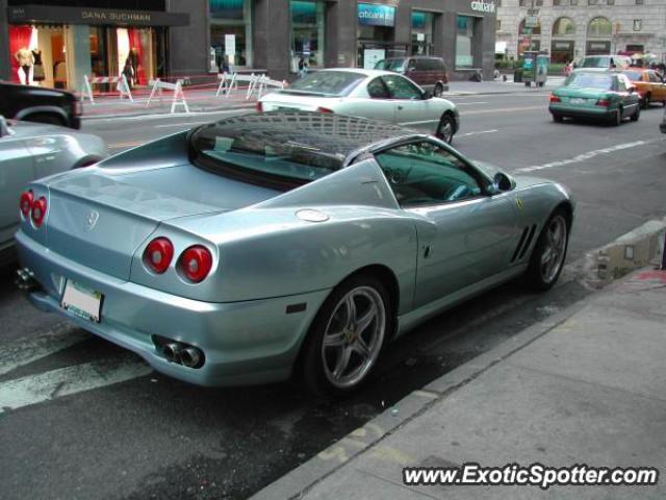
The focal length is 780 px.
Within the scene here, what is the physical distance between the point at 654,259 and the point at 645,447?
179 inches

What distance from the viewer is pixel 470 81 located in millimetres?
51031

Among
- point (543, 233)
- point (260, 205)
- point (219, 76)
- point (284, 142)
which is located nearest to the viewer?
point (260, 205)

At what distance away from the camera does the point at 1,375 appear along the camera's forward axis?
4.38 m

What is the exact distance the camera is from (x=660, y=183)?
12586 mm

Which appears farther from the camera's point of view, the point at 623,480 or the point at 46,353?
the point at 46,353

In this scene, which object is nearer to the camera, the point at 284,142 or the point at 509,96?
the point at 284,142

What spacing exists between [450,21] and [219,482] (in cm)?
4924

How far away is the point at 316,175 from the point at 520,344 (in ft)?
5.50

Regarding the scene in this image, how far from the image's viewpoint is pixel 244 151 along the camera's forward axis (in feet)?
15.5

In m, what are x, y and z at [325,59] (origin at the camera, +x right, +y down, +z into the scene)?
(-0.42, -10.15, 41.75)

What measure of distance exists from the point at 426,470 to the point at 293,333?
922mm

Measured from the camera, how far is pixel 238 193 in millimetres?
4246

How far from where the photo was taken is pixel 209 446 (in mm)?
3742

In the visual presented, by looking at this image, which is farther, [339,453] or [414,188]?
[414,188]

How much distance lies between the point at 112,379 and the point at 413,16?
4554 cm

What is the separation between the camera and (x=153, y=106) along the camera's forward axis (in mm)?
24516

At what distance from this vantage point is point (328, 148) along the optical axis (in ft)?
15.0

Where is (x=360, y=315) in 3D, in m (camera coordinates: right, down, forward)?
(0.15, 0.36, 4.27)

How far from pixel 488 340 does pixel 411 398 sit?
1.47m

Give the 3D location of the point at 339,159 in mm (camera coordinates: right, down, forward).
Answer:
(38, -510, 4426)

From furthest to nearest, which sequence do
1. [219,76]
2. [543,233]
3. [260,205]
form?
[219,76] > [543,233] > [260,205]

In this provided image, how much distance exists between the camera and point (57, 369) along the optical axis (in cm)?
450
